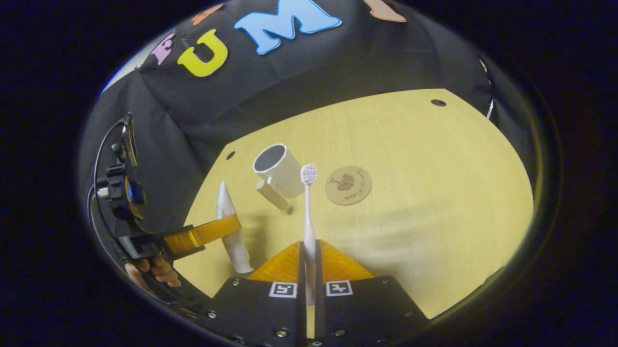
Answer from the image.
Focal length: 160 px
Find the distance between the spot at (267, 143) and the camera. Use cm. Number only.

54.8

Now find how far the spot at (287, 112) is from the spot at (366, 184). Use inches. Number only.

21.0

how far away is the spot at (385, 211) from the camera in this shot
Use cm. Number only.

21.3

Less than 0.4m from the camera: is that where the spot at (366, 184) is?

yes

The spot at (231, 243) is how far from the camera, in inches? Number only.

7.5

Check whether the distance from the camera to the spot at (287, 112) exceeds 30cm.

yes

